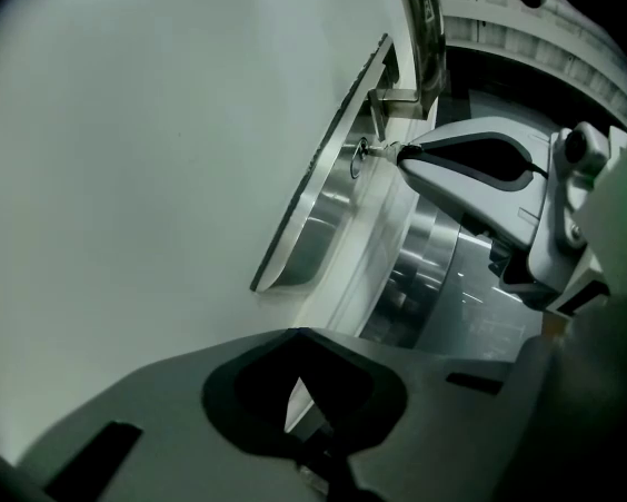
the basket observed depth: not in view
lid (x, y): no lid in this image
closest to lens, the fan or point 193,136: fan not visible
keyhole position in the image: 359,164
